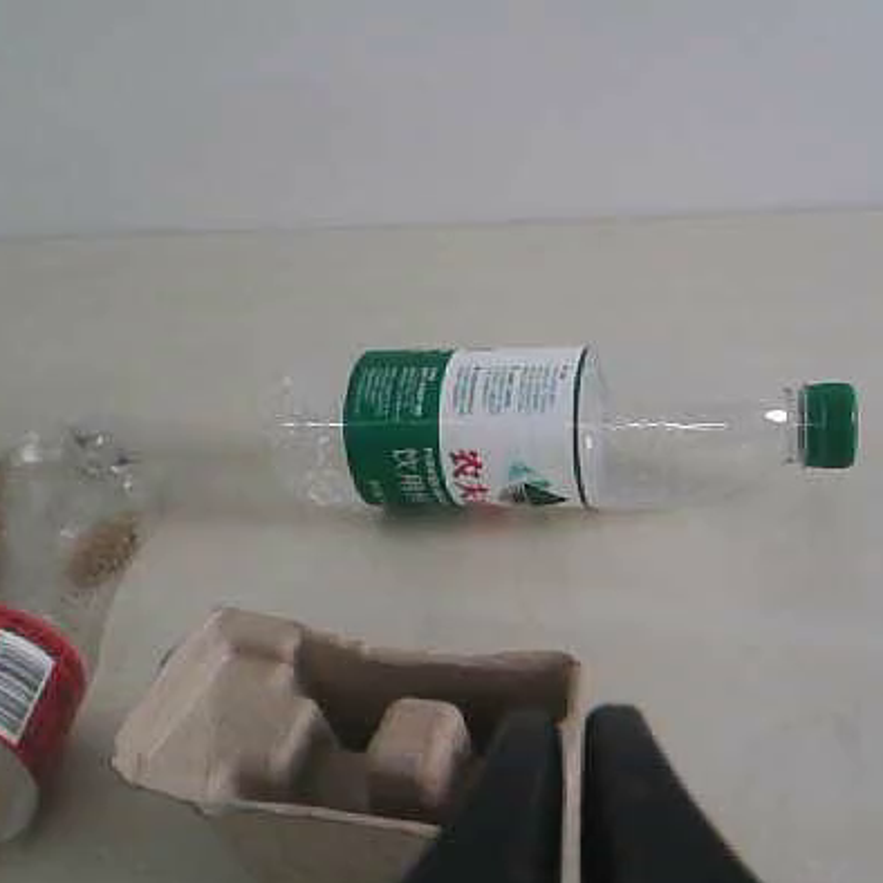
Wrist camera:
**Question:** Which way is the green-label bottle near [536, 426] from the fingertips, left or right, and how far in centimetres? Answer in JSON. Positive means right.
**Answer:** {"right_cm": -1.1}

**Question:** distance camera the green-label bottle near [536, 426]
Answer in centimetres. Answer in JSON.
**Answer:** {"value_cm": 40.9}

